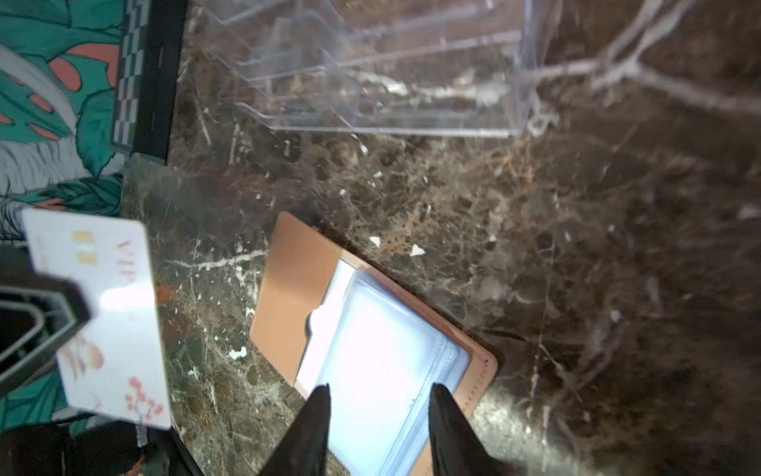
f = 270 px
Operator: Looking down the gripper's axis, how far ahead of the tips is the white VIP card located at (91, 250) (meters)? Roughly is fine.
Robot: around 0.03 meters
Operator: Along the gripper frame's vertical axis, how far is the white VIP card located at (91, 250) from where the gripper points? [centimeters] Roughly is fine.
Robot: up by 4 centimeters
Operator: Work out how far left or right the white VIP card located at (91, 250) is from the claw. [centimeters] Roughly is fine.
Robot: left by 11 centimeters
